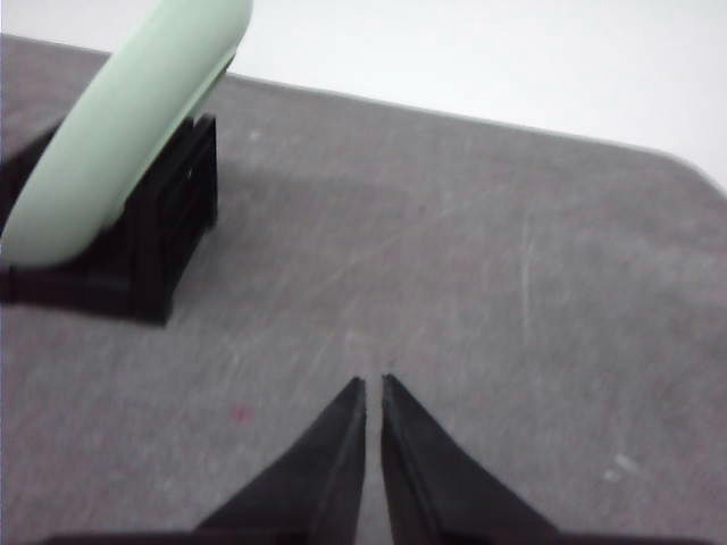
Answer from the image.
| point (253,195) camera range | 42.3 centimetres |
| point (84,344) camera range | 26.5 centimetres |
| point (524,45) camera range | 64.5 centimetres |
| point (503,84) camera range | 67.0 centimetres |
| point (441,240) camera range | 41.6 centimetres |
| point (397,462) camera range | 9.1 centimetres |
